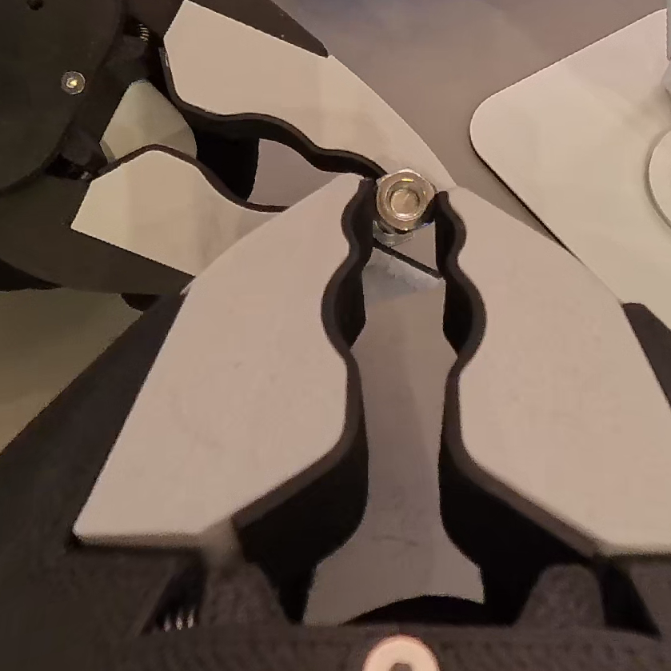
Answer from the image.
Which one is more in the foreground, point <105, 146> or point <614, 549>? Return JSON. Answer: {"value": "point <614, 549>"}
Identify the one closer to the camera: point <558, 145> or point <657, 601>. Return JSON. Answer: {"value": "point <657, 601>"}
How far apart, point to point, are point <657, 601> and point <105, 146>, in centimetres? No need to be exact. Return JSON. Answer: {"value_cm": 17}
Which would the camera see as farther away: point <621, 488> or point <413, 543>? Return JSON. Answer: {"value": "point <413, 543>"}
